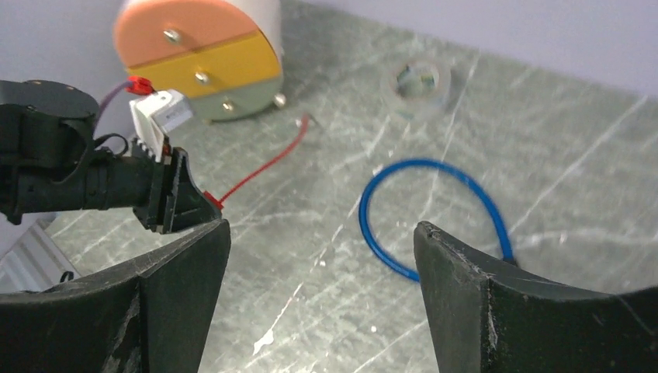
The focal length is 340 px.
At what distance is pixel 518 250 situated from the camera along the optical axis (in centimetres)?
43.3

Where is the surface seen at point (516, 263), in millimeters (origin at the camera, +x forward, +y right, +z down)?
(413, 224, 97)

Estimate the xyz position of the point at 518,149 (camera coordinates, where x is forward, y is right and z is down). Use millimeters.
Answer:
(491, 269, -52)

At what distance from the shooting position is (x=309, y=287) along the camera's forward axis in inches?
18.82

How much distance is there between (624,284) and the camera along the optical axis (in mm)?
390

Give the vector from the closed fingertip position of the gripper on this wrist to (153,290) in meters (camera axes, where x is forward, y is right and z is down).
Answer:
(-0.062, -0.041, 0.009)

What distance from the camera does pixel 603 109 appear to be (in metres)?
0.486

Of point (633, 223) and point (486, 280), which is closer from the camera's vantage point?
point (486, 280)

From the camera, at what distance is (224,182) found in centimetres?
59.4

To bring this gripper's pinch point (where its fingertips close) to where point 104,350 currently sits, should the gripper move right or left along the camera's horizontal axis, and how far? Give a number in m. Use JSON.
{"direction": "left", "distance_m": 0.041}

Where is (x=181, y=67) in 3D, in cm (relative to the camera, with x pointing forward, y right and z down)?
(50.5, -23.1, -17.7)

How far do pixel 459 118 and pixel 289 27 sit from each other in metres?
0.428

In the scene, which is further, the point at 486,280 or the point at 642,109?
the point at 642,109

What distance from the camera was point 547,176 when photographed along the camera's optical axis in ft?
1.521

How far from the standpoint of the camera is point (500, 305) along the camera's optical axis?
72 millimetres

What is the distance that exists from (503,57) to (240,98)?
45.4 cm

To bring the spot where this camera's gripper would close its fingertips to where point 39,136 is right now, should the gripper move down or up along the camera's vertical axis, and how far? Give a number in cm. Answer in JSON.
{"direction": "up", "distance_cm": 5.7}

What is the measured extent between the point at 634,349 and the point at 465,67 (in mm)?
605

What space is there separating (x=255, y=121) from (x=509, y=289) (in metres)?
0.614

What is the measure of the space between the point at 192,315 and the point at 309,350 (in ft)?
1.234

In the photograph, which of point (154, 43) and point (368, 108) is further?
point (368, 108)

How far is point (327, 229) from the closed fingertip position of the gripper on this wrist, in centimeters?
36.3

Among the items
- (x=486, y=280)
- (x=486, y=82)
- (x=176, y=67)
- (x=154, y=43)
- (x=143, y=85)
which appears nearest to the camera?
(x=486, y=280)

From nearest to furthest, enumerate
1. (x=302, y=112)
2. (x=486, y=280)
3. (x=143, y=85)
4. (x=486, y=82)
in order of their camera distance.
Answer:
(x=486, y=280) < (x=143, y=85) < (x=486, y=82) < (x=302, y=112)

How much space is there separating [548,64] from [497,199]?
249 mm

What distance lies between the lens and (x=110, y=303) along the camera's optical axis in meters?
0.071

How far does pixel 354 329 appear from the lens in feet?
1.444
